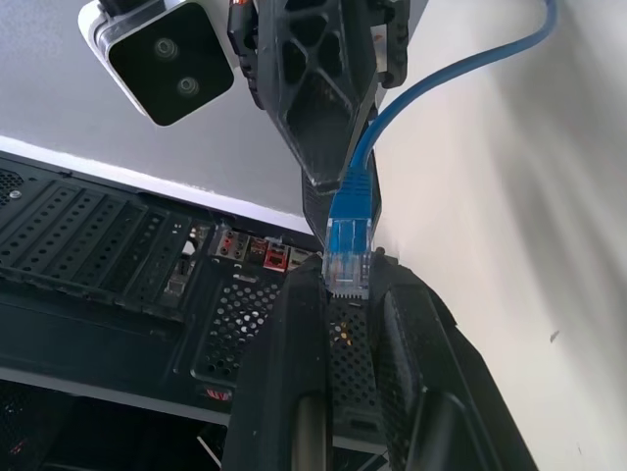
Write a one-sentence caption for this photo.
Black robot grippers hold a blue cable with a clear plug near an open computer case.
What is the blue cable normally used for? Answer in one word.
Networking
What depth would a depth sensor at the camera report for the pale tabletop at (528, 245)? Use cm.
20.9 cm
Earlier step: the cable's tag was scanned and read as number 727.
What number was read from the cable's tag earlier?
Number 727
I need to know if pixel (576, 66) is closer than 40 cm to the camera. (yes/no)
Yes
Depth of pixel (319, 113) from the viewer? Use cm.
7.8 cm
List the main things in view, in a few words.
Robot grippers, blue cable, computer case, camera module, pale surface
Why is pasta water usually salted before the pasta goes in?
To season the pasta
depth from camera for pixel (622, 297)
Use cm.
14.8 cm
